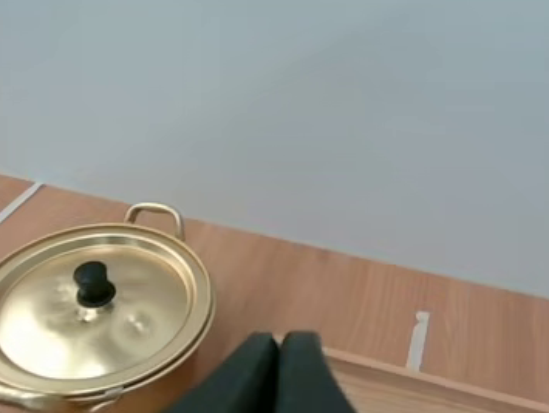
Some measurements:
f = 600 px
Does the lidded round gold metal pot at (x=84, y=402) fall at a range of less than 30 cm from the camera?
No
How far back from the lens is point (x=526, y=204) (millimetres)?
Approximately 518 mm
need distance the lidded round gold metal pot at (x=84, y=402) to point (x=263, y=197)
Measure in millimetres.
Approximately 278 mm
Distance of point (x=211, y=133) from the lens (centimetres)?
Approximately 59.4 cm
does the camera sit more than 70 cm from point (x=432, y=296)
No
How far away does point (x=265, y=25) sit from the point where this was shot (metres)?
Approximately 0.509 m
